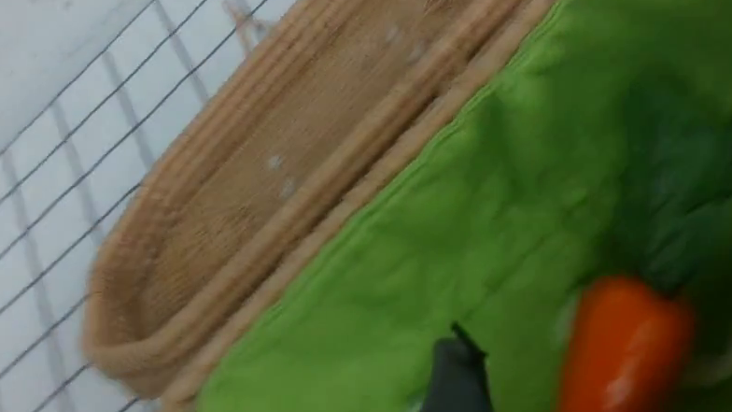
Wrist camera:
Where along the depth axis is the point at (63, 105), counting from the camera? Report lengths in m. Its depth is about 0.565 metres.
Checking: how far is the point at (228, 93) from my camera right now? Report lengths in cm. 44.5 centimetres from the camera.
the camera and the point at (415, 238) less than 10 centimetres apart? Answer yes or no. No.
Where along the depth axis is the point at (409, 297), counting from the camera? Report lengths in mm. Depth: 313 millimetres.
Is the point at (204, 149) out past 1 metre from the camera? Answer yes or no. No.
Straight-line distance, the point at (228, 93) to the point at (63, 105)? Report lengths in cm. Somewhere around 17.6 centimetres.
